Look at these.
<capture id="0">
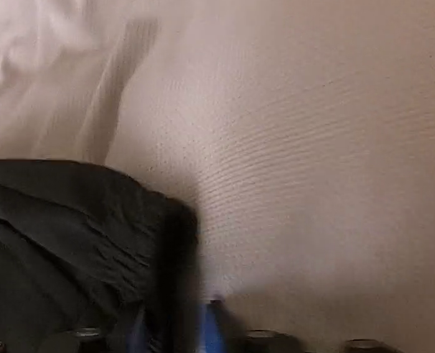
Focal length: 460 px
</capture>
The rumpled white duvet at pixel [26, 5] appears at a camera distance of thirty-seven centimetres.
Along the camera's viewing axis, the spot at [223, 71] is nineteen centimetres out.
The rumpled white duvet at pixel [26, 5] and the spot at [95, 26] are thirteen centimetres apart.
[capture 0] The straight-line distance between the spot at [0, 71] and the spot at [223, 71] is twenty-five centimetres.
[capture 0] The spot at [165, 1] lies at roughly twenty-five centimetres from the camera.
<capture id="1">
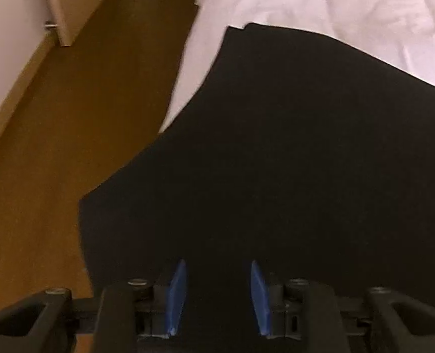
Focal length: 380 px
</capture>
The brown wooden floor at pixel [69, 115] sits one hundred thirty-four centimetres from the camera.
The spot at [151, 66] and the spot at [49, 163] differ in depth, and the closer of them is the spot at [49, 163].
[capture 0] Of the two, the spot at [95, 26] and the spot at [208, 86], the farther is the spot at [95, 26].
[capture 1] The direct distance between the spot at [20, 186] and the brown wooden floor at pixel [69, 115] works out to thirty-four centimetres.
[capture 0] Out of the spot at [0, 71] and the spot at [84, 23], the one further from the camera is the spot at [0, 71].
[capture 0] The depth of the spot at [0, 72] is thirty-five centimetres.
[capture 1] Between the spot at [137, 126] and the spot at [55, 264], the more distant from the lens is the spot at [137, 126].
